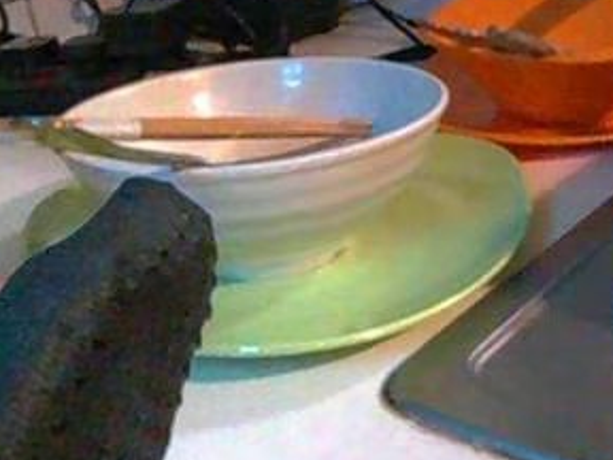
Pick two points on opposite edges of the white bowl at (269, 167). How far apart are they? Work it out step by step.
Real size ≈ 12.8 cm
Edge pixels: (79, 180), (423, 158)
Size in the image = √((423 - 79)² + (180 - 158)²) = 345 px
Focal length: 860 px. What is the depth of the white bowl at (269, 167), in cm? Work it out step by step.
Distance from the camera = focal length × real size / size in the image = 860 × 12.8 / 345 = 31.9 cm
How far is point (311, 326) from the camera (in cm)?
30.2
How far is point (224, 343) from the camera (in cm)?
29.1
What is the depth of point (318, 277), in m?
0.34
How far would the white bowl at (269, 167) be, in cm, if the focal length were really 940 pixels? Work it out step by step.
Distance from the camera = focal length × real size / size in the image = 940 × 12.8 / 345 = 34.9 cm
